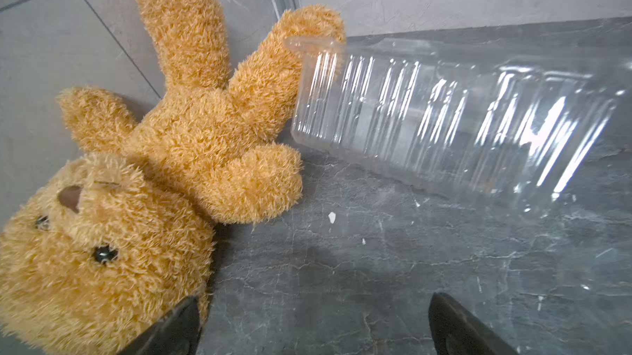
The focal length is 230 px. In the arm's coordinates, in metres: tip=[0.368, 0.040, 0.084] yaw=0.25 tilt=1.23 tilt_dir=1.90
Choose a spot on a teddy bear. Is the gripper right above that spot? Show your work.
Teddy bear: pixel (105, 246)
Where the gripper would land: (341, 348)
Error right in the picture ≈ -0.119 m
Error up in the picture ≈ 0.038 m
Picture right, in the arm's axes = (cos(yaw), sin(yaw)) = (cos(0.25), sin(0.25)) = (0.969, 0.247)
Picture up, in the arm's axes = (-sin(yaw), cos(yaw)) = (-0.247, 0.969)
Move = error right × picture right + error up × picture up = -0.119 × (0.969, 0.247) + 0.038 × (-0.247, 0.969) = (-0.125, 0.007) m
New position = tip + move = (0.368, 0.040) + (-0.125, 0.007) = (0.243, 0.047) m
Length of the move = √((-0.125)² + 0.007²) = 0.125 m
Lined up (within 0.02 m)? 0.125 ≥ 0.02, so no
